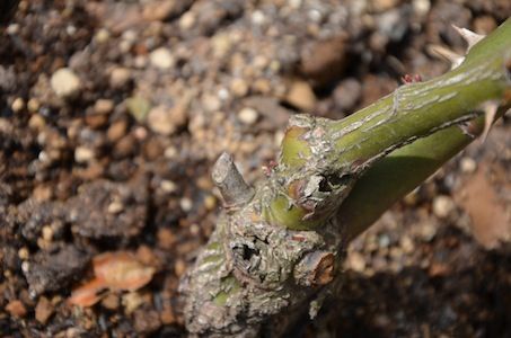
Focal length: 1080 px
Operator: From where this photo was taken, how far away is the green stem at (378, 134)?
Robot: 223 millimetres
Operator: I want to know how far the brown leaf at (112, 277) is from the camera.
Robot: 289 millimetres
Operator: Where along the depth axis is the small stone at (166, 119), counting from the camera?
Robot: 297 millimetres
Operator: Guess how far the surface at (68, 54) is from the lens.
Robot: 302 millimetres
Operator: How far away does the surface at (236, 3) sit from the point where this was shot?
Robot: 309 millimetres
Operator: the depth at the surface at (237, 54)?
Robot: 302 millimetres
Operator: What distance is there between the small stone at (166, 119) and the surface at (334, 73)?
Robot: 50 millimetres
